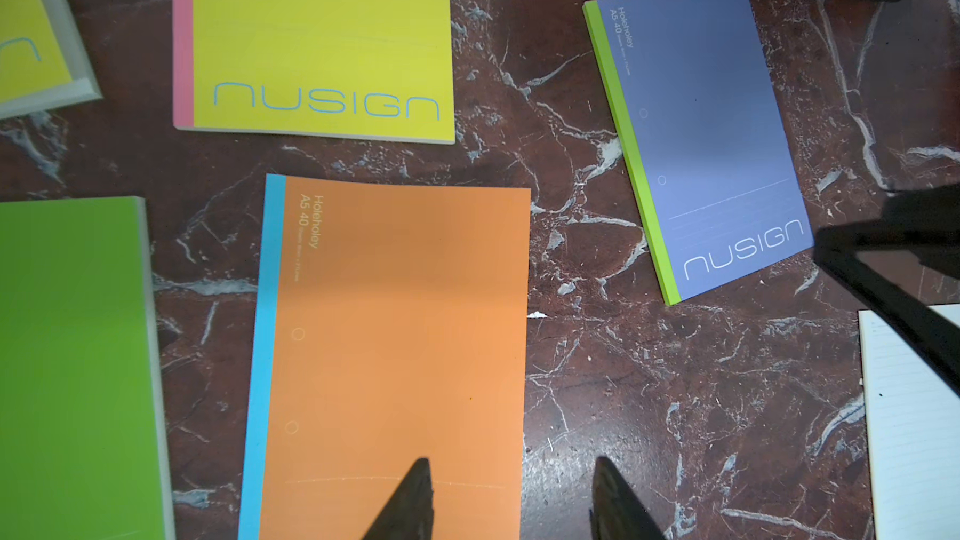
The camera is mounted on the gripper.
### How much do the fingers need to go left or right to get in line with the closed orange notebook at (388, 339)? Roughly is fine.
left by 69mm

### Given the gripper's current pointing direction, how far ahead of the fingertips is the closed orange notebook at (388, 339)? Roughly is fine.
103mm

